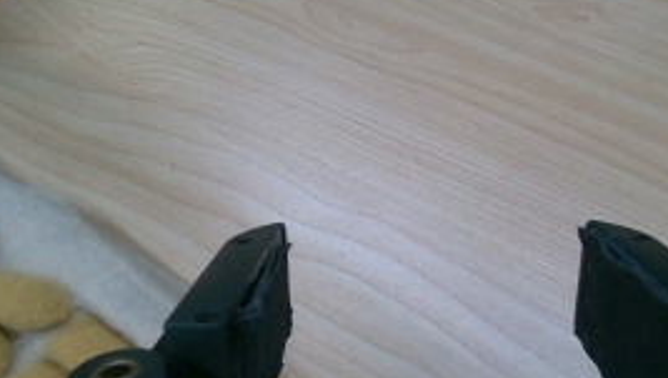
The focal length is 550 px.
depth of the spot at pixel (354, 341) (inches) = 7.4
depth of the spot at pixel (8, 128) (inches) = 11.0
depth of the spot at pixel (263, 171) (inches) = 9.5
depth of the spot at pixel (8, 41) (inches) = 12.7
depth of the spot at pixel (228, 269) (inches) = 3.4
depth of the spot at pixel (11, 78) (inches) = 11.9
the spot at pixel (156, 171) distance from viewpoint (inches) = 9.8
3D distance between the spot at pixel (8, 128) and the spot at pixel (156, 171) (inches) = 3.4
